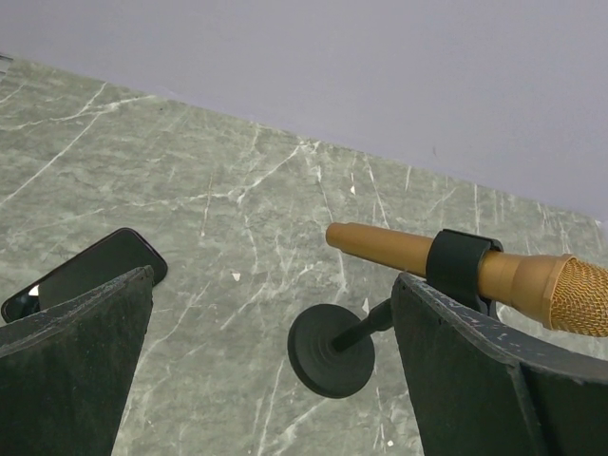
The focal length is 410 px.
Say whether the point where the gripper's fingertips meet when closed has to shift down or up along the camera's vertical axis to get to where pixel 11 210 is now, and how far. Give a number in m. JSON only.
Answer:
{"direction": "up", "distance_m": 0.037}

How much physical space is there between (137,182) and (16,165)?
0.432 ft

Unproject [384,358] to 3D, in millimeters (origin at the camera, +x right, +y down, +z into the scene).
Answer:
(100, 163, 515)

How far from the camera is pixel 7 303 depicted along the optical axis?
36.8 cm

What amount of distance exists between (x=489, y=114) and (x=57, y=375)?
2.290 feet

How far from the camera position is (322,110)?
638mm

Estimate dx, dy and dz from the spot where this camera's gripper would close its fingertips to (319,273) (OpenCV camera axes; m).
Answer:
(0.032, 0.041, 0.394)

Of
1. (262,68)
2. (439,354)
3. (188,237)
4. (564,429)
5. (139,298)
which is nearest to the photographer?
(564,429)

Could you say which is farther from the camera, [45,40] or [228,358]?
[45,40]

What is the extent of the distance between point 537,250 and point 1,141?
0.847 metres

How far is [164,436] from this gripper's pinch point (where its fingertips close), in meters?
0.312

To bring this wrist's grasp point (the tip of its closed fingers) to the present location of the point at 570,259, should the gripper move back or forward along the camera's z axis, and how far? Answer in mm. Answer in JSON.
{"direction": "forward", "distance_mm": 110}

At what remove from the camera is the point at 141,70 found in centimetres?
56.4

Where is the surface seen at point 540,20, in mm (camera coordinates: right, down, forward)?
(298, -262, 527)

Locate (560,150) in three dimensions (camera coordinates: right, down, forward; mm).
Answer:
(446, -135, 729)

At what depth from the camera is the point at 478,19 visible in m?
0.523

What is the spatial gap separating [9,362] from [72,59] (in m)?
0.596

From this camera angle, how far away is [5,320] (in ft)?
1.200

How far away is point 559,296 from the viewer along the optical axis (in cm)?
25.0

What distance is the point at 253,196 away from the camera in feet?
1.857

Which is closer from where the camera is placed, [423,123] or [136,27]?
[136,27]

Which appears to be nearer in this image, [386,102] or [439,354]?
[439,354]

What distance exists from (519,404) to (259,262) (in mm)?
457

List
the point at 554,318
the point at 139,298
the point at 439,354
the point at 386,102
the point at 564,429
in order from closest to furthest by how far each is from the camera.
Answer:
the point at 564,429 < the point at 439,354 < the point at 139,298 < the point at 554,318 < the point at 386,102

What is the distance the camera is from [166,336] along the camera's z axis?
0.424 metres

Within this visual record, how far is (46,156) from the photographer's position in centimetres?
47.3

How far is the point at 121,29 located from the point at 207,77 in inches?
4.85
